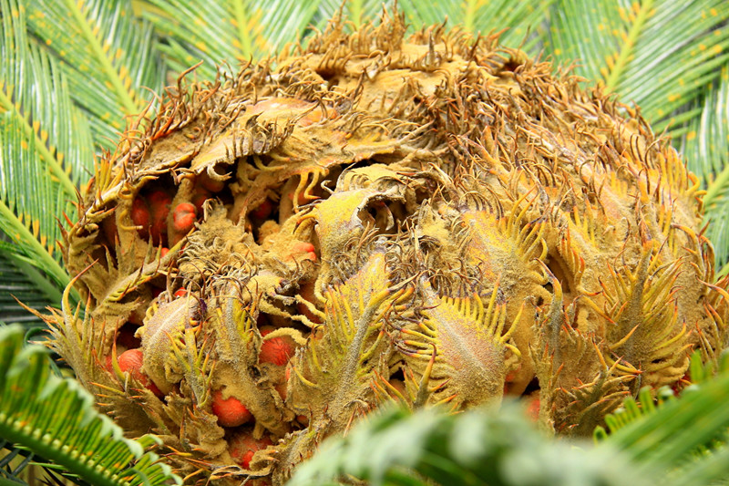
i need the depth for the red seed at <159, 213>
Report lengths in centimeters. Answer in a sentence.
From the lens, the red seed at <159, 213> is about 65.0 centimetres away.

Which is closer: pixel <229, 198>, pixel <376, 343>? Answer in a sentence.
Of the two, pixel <229, 198> and pixel <376, 343>, the one nearest the camera is pixel <376, 343>.

Pixel <128, 249> is how far from the camera in centimeters? Answer in a sentence.
The distance from the camera to pixel <128, 249> comes out to 63.9 centimetres.

From pixel <376, 343>, how far is pixel <128, 249> in centimeters? Answer in a sentence.
A straight line from pixel <376, 343> to pixel <128, 249> would be 17.7 centimetres long.

How far does the camera sit from pixel <615, 214> in centimeters? Answer in a sentence.
From the viewpoint of this photo, pixel <615, 214> is 61.2 centimetres away.

For the log: distance between the red seed at <159, 213> and pixel <615, 214> in centimeters? Answer in a sentence.
Taking depth into account, the red seed at <159, 213> and pixel <615, 214> are 27.7 centimetres apart.

